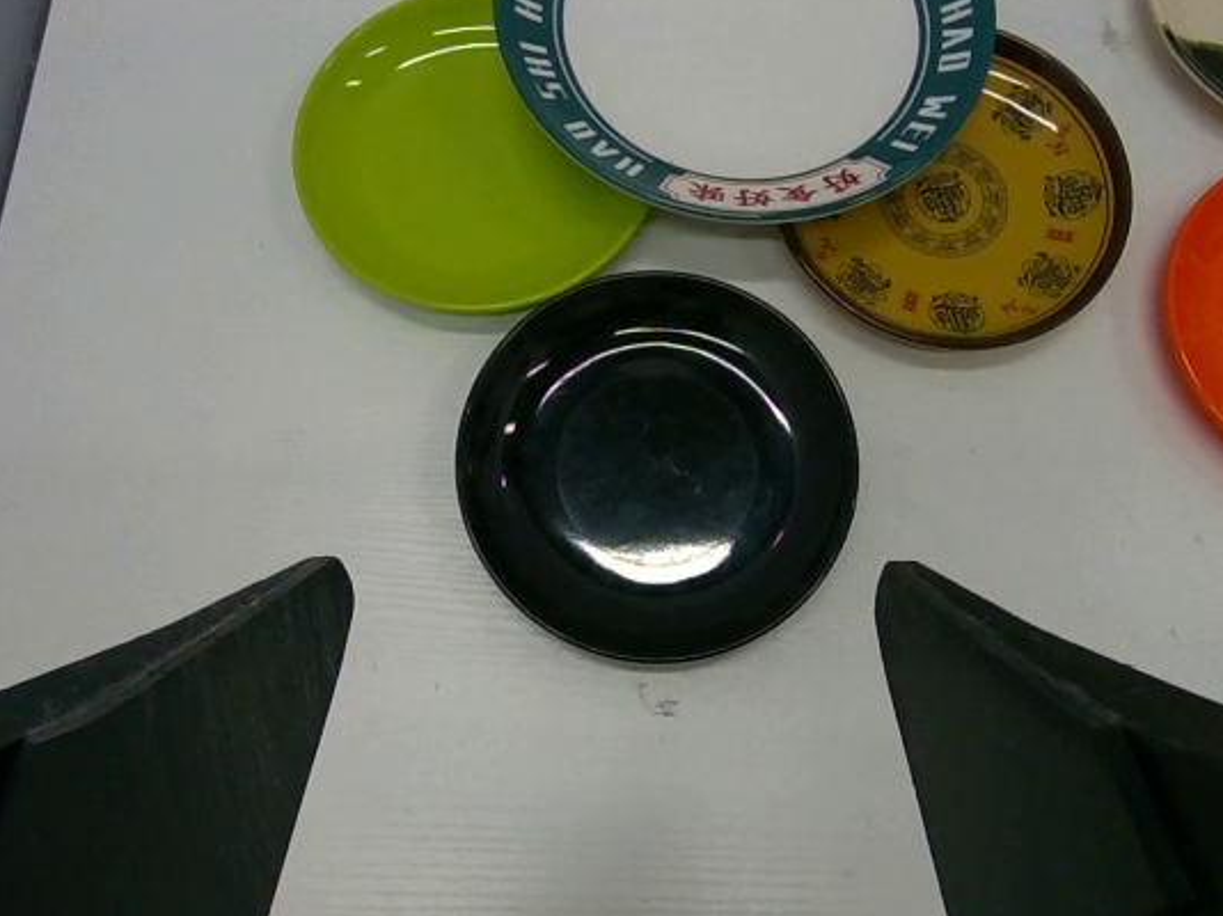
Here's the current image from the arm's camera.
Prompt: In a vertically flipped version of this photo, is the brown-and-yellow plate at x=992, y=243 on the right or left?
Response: Right.

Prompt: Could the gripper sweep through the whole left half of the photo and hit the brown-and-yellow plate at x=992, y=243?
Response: No.

